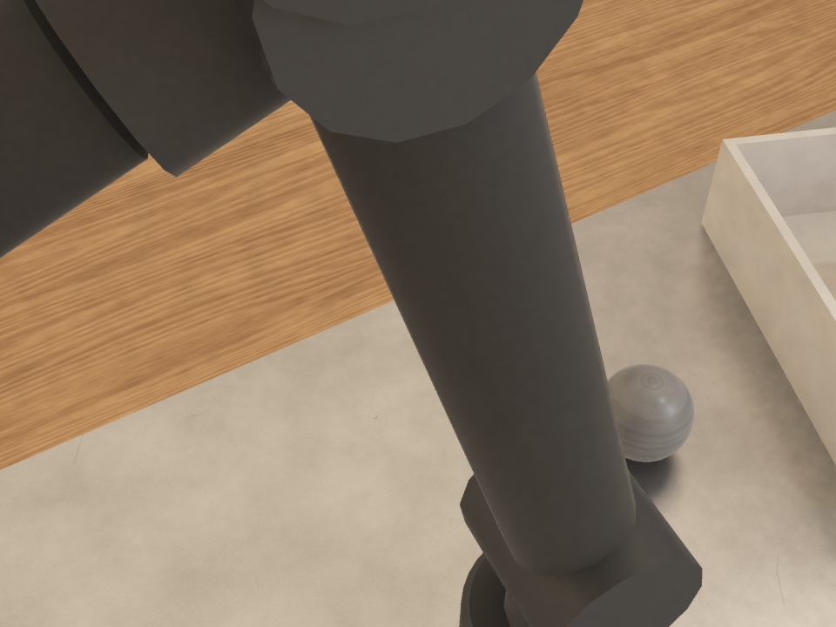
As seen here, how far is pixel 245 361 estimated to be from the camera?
1949 millimetres

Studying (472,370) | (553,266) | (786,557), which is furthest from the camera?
(786,557)

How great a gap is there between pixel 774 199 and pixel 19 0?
2.175ft

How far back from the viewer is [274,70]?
0.726 feet

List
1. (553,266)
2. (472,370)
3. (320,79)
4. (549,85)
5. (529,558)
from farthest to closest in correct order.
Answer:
(549,85)
(529,558)
(472,370)
(553,266)
(320,79)

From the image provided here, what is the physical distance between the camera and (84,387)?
6.242 ft

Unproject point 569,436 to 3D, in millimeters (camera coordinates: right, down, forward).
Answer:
(53, 43, 386)

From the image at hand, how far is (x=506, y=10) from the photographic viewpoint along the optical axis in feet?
0.777

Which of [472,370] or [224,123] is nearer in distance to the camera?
[224,123]

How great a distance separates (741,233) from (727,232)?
2.2cm

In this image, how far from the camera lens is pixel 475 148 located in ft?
0.899

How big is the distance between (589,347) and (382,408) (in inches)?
12.99

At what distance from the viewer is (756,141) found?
2.486 ft

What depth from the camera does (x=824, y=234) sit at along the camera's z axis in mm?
800

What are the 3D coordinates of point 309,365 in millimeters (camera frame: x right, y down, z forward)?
(-69, 33, 710)

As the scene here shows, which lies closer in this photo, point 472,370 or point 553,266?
point 553,266

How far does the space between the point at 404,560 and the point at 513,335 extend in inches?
12.09

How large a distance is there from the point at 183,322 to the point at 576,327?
172.8 cm

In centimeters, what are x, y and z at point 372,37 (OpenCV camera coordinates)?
(-0.9, -5.6, 22.6)

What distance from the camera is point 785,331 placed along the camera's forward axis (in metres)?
0.701

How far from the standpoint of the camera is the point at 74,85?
0.748 ft

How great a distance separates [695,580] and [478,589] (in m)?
0.116
